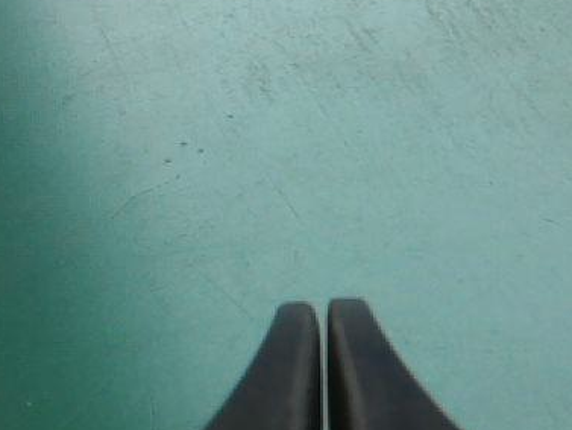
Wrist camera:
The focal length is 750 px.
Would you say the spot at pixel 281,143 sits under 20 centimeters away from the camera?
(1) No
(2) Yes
(1)
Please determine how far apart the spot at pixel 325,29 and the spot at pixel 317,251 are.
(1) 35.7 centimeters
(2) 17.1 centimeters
(2)
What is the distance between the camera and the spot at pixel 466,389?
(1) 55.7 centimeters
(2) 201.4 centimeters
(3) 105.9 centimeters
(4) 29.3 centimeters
(4)
